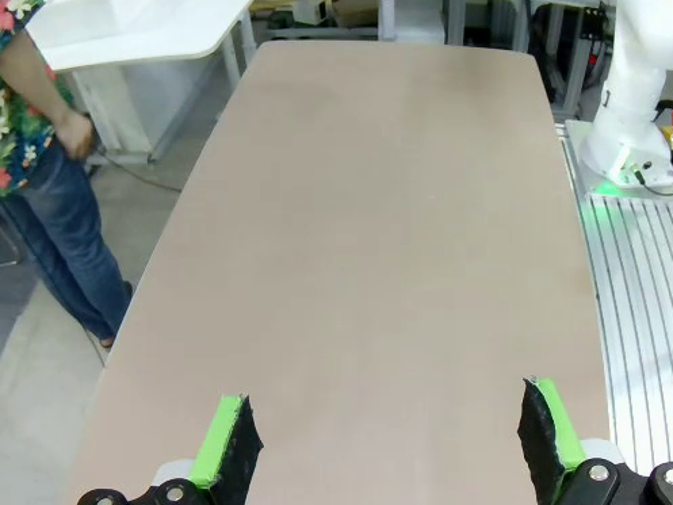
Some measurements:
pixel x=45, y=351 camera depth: 159.1 centimeters
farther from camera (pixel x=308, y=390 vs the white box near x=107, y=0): the white box near x=107, y=0
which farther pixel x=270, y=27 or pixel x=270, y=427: pixel x=270, y=27
